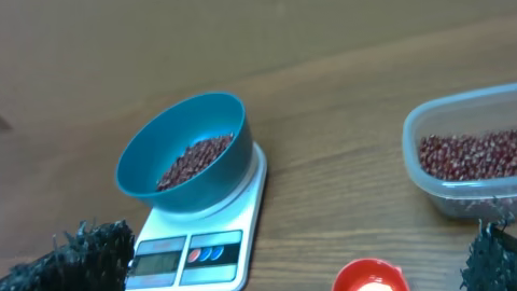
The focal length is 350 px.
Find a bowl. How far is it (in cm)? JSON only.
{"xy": [208, 116], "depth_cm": 48.7}
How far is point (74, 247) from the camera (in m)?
0.074
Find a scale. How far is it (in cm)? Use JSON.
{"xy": [194, 246], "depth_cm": 39.0}
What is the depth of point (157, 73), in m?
0.736
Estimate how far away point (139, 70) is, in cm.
73.5
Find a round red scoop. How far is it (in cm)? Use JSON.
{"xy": [368, 288], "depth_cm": 29.5}
